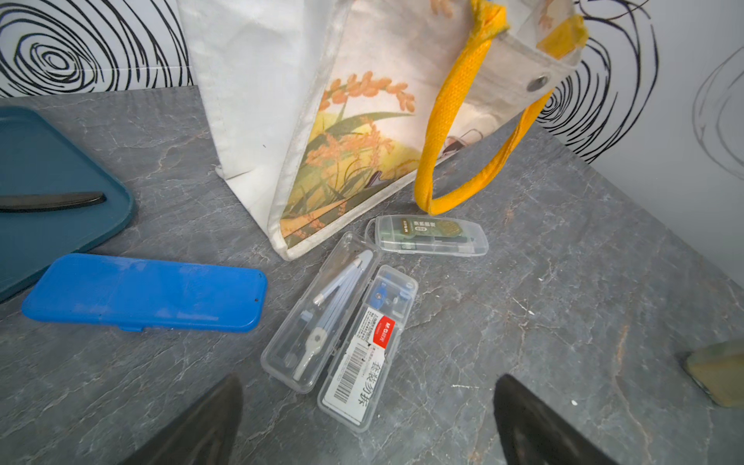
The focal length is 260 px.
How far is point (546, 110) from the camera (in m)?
0.56
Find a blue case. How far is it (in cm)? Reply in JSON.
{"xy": [133, 294], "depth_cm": 19.9}
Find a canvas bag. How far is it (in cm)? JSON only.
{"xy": [324, 80], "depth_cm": 15.7}
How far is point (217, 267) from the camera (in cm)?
22.3
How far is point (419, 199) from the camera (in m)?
0.25
